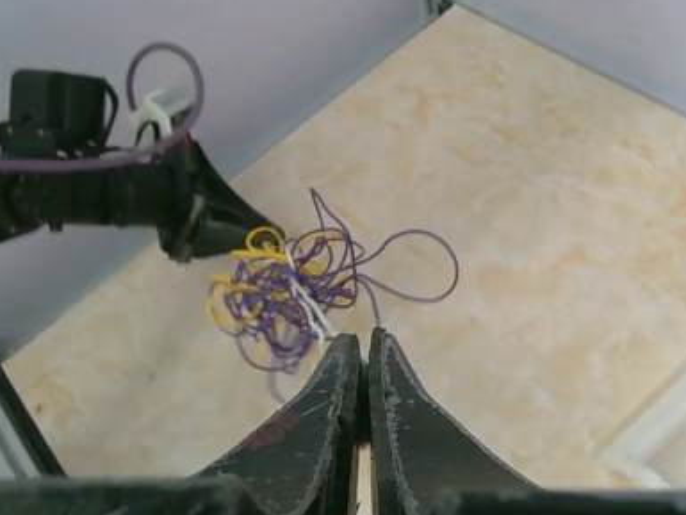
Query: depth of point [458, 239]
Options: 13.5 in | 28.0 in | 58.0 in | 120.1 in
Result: 28.0 in
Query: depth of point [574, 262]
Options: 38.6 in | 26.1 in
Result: 26.1 in
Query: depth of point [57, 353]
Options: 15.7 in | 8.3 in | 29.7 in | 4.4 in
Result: 29.7 in
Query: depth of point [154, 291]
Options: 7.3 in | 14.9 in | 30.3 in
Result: 30.3 in
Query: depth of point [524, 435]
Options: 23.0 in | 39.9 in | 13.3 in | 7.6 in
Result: 23.0 in
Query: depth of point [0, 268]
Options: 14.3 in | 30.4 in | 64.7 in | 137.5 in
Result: 30.4 in
